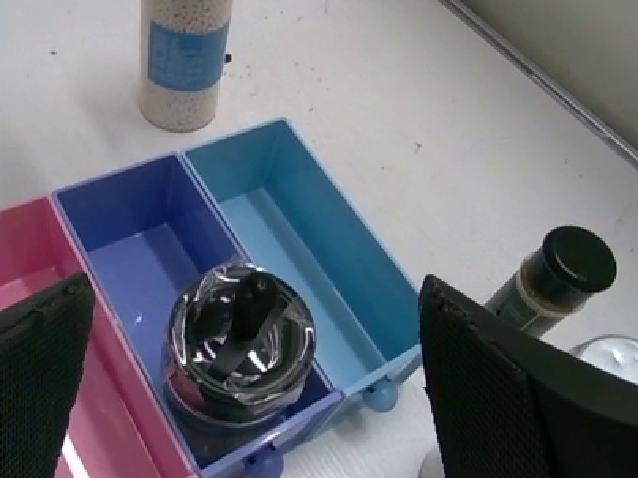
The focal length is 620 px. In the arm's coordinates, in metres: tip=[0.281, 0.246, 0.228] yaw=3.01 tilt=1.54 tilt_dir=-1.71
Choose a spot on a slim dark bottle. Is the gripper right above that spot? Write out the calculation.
Slim dark bottle: at (572, 267)
Going straight down, the gripper lands at: (202, 460)
Error right in the image ≈ 0.182 m
Error up in the image ≈ 0.100 m
Image right, in the arm's axes = (cos(yaw), sin(yaw)) = (cos(3.01), sin(3.01)) = (-0.991, 0.131)
Image up, in the arm's axes = (-sin(yaw), cos(yaw)) = (-0.131, -0.991)
Move = error right * image right + error up * image up = 0.182 * (-0.991, 0.131) + 0.100 * (-0.131, -0.991) = (-0.193, -0.075) m
Target = tip + move = (0.281, 0.246) + (-0.193, -0.075) = (0.088, 0.171) m
Distance to move = sqrt((-0.193)^2 + (-0.075)^2) = 0.207 m
Lined up (within 0.02 m)? 0.207 >= 0.02, so no
